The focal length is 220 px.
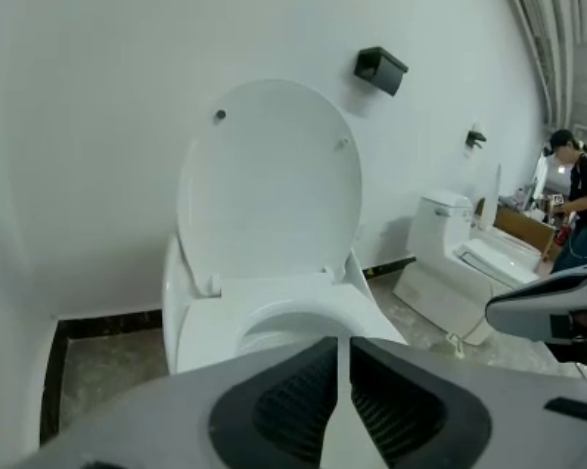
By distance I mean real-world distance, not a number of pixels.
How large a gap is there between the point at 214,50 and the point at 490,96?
192.8 centimetres

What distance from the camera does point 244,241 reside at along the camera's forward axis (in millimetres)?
423

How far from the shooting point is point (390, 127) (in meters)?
0.86

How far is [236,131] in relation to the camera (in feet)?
1.22

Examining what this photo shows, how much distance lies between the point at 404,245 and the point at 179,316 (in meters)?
1.38

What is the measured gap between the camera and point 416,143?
98.5cm

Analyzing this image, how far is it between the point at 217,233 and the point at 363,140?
71.8cm

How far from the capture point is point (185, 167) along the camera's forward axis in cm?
35.0

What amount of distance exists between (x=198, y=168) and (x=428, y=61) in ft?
3.75

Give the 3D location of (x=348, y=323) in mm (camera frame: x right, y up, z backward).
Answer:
(99, -169, -392)

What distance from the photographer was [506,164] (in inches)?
72.89

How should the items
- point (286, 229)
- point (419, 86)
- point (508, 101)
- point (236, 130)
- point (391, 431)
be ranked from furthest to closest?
point (508, 101)
point (419, 86)
point (286, 229)
point (236, 130)
point (391, 431)

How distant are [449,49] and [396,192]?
0.87 metres

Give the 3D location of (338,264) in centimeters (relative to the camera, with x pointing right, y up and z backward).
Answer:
(10.2, -7.0, -50.1)

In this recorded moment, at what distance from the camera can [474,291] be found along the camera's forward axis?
0.76m

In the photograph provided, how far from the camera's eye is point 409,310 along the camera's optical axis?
1068mm

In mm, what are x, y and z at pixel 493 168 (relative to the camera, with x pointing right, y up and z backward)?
(2034, 695, -1666)

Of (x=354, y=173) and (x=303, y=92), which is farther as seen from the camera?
(x=354, y=173)

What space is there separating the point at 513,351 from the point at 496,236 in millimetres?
855

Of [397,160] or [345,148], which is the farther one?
[397,160]

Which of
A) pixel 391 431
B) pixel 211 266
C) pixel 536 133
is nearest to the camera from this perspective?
pixel 391 431

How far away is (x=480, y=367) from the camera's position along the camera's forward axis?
54mm

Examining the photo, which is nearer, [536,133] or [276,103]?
[276,103]
